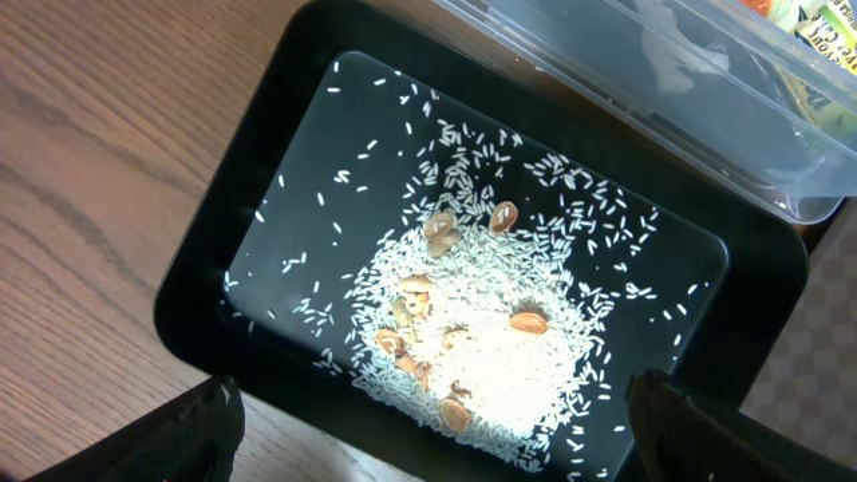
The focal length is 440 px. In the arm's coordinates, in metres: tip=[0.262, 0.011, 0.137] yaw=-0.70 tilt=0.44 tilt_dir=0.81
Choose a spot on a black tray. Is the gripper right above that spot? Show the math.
Black tray: at (745, 243)
Going straight down, the gripper lands at: (421, 298)
Offset right in the image ≈ 0.170 m
Offset up in the image ≈ 0.032 m
Image right, in the arm's axes = (cos(yaw), sin(yaw)) = (cos(-0.70), sin(-0.70)) = (0.765, -0.644)
Image up, in the arm's axes = (-sin(yaw), cos(yaw)) = (0.644, 0.765)
Move = offset right × image right + offset up × image up = 0.170 × (0.765, -0.644) + 0.032 × (0.644, 0.765) = (0.151, -0.085) m
New position = tip + move = (0.262, 0.011) + (0.151, -0.085) = (0.413, -0.074) m
Distance to move = √(0.151² + (-0.085)²) = 0.173 m
Lined up (within 0.02 m)? 0.173 ≥ 0.02, so no
